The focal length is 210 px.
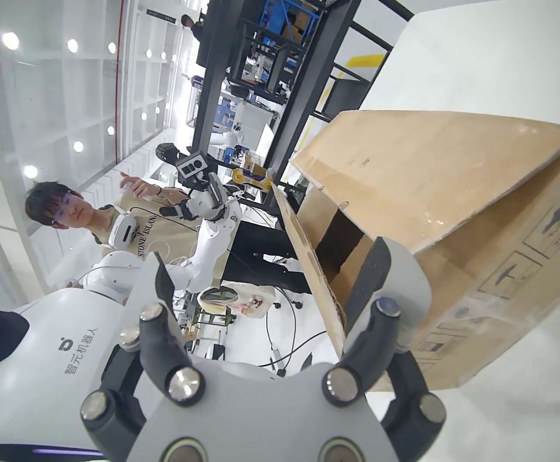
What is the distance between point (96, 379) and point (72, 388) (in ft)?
0.107

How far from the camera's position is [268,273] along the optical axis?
1.066 meters

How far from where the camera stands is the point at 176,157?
1654mm

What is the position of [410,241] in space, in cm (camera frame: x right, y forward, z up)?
(7.8, 12.1, -0.6)

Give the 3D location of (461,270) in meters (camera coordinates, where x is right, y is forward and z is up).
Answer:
(0.121, 0.132, -0.026)

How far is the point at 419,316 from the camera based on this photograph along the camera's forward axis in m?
0.075

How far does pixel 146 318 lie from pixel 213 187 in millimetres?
382

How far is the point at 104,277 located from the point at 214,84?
0.661m

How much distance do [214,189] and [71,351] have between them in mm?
355

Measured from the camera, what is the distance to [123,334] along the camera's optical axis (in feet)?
0.240

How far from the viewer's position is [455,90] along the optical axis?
1.047ft

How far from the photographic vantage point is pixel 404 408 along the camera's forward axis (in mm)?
63

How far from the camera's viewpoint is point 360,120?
261mm

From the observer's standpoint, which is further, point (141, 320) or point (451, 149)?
point (451, 149)

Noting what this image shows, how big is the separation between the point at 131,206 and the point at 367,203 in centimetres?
104.3

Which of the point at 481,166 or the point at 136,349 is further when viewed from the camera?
the point at 481,166

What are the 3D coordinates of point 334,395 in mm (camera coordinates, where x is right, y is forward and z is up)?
(15, 54, -43)

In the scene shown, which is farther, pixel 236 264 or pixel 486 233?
pixel 236 264

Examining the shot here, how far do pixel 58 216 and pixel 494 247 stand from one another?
116.4 centimetres

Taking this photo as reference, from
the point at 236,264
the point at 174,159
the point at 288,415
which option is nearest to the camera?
the point at 288,415

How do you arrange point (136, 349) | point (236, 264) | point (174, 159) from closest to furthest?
point (136, 349) < point (236, 264) < point (174, 159)

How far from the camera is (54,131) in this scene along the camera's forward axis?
10.093 feet

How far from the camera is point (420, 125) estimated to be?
0.171 metres
